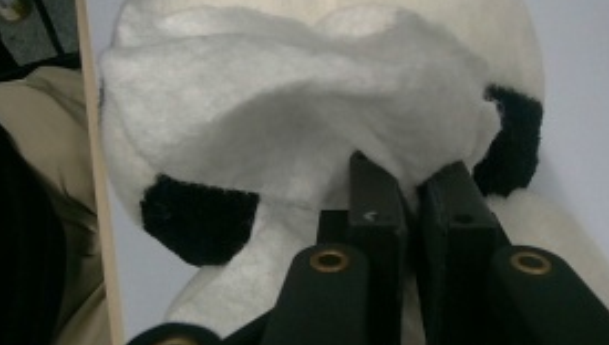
1. Checking: how far is the white wipe seen at (284, 105) from my camera right now (cm)? No need to be exact.
9 centimetres.
2. The spot at pixel (198, 171): less than 7 centimetres from camera?
No.
3. What's the camera depth reading for the spot at pixel (324, 164) (cm)? No need to be exact.
10 centimetres.
4. distance from camera to the spot at pixel (384, 286) (cm)? No need to be exact.
8 centimetres.
5. Depth reading at the spot at pixel (253, 208) (cm)? No need to be exact.
11 centimetres.
